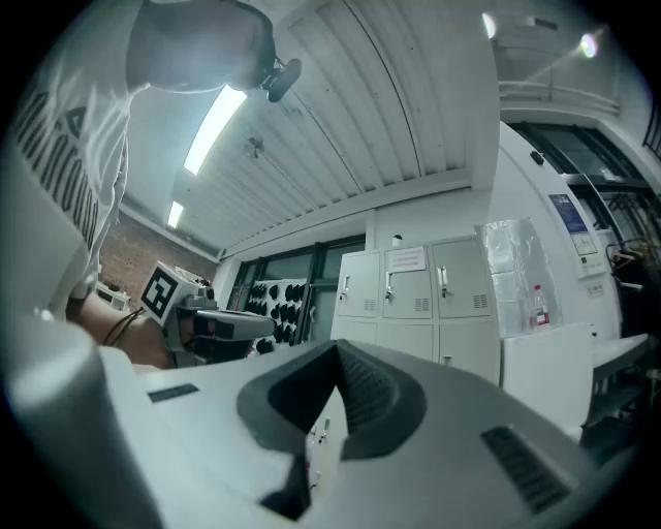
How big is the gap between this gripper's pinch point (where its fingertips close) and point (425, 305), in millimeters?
785

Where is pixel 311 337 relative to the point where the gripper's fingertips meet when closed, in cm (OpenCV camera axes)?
(-29.5, 94.9, 181.4)

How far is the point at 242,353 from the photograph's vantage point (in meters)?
0.180

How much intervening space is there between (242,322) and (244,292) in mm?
3667

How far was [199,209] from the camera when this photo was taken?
243.8 cm

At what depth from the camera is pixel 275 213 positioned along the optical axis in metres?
2.452

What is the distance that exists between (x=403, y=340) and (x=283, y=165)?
79.87 inches

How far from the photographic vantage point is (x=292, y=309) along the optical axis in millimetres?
2259

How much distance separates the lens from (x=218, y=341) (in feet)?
0.516

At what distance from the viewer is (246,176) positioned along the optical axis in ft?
5.799

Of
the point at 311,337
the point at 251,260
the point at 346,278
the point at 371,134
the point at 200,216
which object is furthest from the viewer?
the point at 251,260

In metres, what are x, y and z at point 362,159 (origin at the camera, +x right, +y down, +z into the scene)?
(0.294, -1.084, 1.466)

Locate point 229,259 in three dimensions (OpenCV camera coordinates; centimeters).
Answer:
(-295.5, -4.8, 391.3)

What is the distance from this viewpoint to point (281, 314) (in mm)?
2297

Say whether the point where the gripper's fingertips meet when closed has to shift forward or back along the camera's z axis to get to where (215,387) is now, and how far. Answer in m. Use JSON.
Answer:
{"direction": "back", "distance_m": 0.067}

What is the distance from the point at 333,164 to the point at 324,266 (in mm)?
1444

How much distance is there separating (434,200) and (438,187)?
0.491 feet

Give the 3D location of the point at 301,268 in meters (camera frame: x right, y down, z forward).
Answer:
(-0.583, 0.115, 2.685)

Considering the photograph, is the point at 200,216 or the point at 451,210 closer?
the point at 451,210

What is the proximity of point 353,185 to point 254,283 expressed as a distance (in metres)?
2.837

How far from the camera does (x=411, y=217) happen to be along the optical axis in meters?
1.497

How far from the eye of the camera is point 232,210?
7.996 ft

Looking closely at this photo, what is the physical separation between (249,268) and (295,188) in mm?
2722

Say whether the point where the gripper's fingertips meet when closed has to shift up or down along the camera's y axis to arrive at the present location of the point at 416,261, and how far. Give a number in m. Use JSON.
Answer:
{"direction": "up", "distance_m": 0.051}

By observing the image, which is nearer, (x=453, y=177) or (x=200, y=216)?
(x=453, y=177)

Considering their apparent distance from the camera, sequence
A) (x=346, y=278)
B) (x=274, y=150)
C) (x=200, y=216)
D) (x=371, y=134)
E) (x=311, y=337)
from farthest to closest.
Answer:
(x=200, y=216) → (x=311, y=337) → (x=274, y=150) → (x=371, y=134) → (x=346, y=278)

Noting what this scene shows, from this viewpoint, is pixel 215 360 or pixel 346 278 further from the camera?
pixel 346 278
